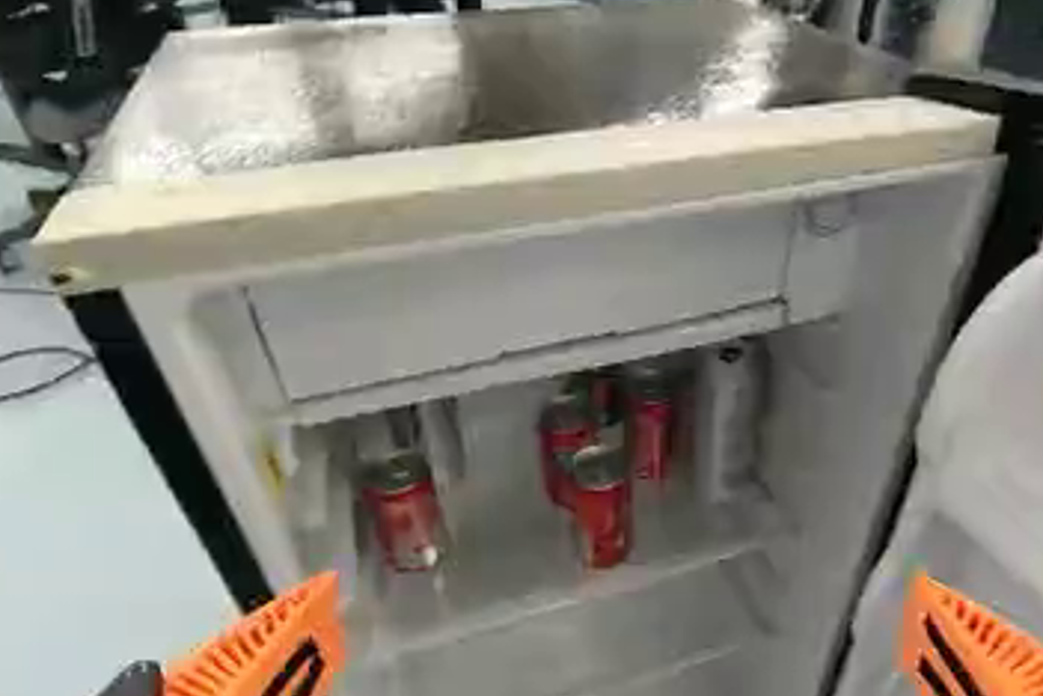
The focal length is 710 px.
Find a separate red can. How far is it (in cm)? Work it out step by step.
Position in the image: (399, 486)
Edges: (388, 459), (425, 569)
Size in pixels = sqrt((425 - 388)^2 + (569 - 459)^2) = 116 px
Actual size: about 10.5 cm
Depth = focal length * actual size / size in pixels = 710 * 10.5 / 116 = 64.3 cm
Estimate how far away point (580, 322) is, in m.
0.449
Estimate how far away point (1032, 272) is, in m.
0.348
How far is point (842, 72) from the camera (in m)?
0.424
